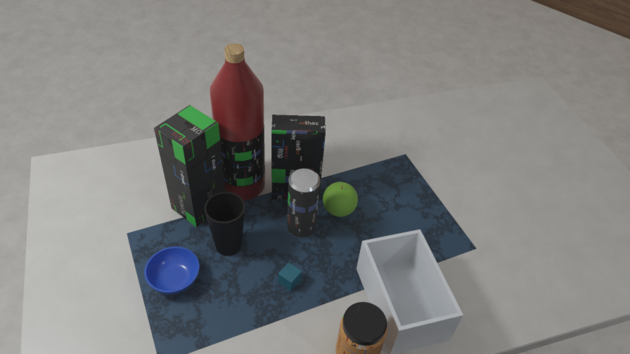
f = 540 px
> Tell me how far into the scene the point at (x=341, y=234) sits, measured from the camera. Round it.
I'd estimate 99 cm.
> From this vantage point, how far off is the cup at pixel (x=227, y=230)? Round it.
It's about 88 cm away.
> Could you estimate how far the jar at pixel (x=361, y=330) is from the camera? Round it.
75 cm from the camera.
